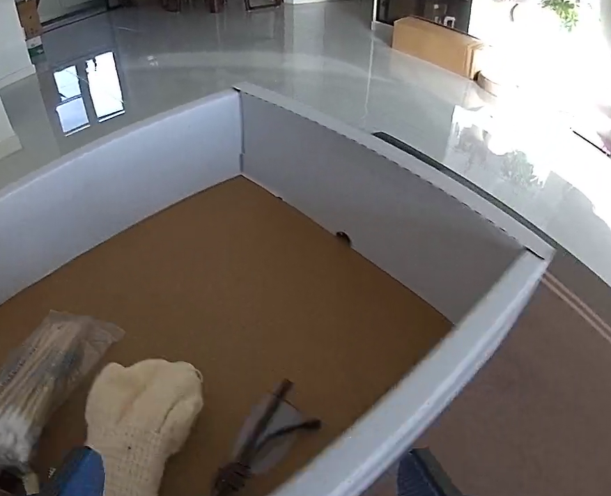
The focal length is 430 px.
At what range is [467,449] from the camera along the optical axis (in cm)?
24.9

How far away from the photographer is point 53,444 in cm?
22.1

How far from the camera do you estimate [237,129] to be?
1.380 ft

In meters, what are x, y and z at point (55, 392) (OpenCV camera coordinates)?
(-0.162, 0.089, 0.233)

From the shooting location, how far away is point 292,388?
0.269 metres

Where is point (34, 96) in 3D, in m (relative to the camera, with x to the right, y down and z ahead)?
(-1.709, -1.106, 2.315)

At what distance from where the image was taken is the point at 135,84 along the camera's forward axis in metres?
2.287

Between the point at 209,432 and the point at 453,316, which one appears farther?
the point at 453,316

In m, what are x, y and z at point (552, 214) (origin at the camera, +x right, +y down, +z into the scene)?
(0.955, -0.172, 1.467)

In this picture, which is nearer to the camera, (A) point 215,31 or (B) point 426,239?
(B) point 426,239

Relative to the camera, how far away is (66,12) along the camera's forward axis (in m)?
3.945

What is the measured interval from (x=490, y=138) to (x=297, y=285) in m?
1.852

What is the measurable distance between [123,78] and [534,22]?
2.555m

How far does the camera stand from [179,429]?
225 mm

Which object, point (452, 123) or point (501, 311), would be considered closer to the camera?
point (501, 311)

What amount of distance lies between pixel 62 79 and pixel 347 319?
3052mm

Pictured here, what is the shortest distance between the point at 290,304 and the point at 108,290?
0.482ft

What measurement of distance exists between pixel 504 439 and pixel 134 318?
0.285 m

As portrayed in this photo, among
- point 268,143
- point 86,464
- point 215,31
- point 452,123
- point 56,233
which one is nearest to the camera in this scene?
point 86,464

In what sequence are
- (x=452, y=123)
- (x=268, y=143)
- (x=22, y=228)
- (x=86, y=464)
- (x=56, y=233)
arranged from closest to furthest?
(x=86, y=464)
(x=22, y=228)
(x=56, y=233)
(x=268, y=143)
(x=452, y=123)

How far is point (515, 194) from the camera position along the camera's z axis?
1.537 meters

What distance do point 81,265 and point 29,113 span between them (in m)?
2.408

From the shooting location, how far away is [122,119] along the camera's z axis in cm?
192.1
